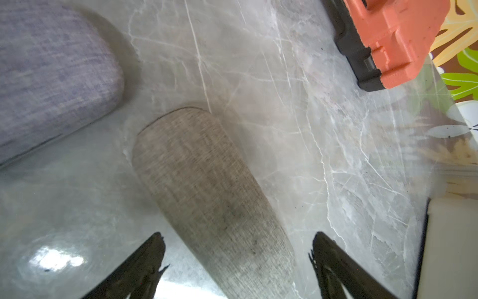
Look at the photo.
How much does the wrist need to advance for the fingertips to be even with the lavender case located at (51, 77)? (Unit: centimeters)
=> It's 1.8 cm.
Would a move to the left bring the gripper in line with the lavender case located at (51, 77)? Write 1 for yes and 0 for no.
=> 1
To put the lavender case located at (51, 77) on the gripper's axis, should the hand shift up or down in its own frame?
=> Shift up.
